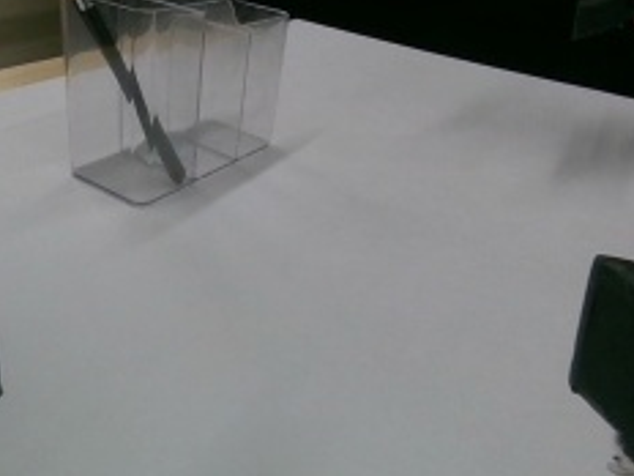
How far off is the surface at (241, 170) from whoever took this picture?
Options: 720 mm | 359 mm
-> 359 mm
If I'm looking through this camera, how far away is the surface at (80, 444)?
Options: 178 mm | 399 mm | 267 mm | 597 mm
-> 178 mm
Please report the distance between the lens and the surface at (83, 398).
Options: 130 mm | 194 mm | 87 mm
-> 194 mm
The surface at (15, 198) closer than the surface at (271, 411)?
Options: No | Yes
-> No
Using depth, how far is the surface at (86, 381) from the surface at (15, 198)?
Options: 73 mm | 137 mm
-> 137 mm
